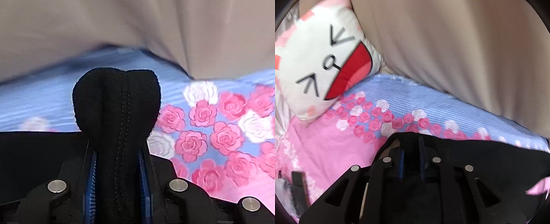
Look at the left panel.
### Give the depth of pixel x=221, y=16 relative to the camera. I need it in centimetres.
~16.3 cm

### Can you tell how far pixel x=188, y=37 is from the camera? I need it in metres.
~0.186 m

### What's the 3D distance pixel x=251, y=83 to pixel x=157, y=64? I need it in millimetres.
~114 mm

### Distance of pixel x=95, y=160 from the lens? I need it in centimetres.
~9.6 cm

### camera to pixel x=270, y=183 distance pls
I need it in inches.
~7.5 in

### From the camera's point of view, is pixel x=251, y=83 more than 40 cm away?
nope

